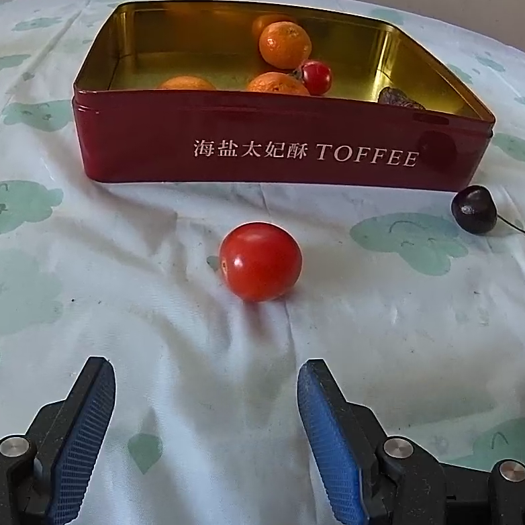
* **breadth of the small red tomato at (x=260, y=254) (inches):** 1.2
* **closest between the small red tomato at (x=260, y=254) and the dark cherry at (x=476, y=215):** small red tomato
